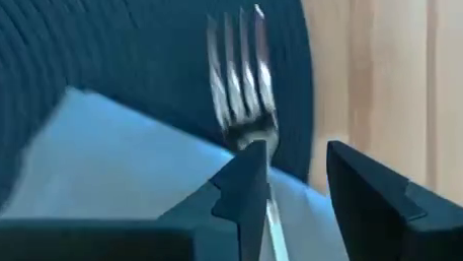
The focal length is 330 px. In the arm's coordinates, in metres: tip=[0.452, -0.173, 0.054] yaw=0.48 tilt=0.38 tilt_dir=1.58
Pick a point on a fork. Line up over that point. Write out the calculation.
Fork: at (241, 82)
Where the gripper would land: (275, 139)
Offset right in the image: about -0.017 m
Offset up in the image: about 0.027 m
Image right, in the arm's axes = (cos(yaw), sin(yaw)) = (cos(0.48), sin(0.48)) = (0.887, 0.462)
Image up, in the arm's axes = (-sin(yaw), cos(yaw)) = (-0.462, 0.887)
Move = offset right * image right + offset up * image up = -0.017 * (0.887, 0.462) + 0.027 * (-0.462, 0.887) = (-0.028, 0.016) m
Goal = tip + move = (0.452, -0.173) + (-0.028, 0.016) = (0.424, -0.157) m
Length of the move = sqrt((-0.028)^2 + 0.016^2) = 0.032 m
Lined up before moving (within 0.02 m)? 0.032 >= 0.02, so no
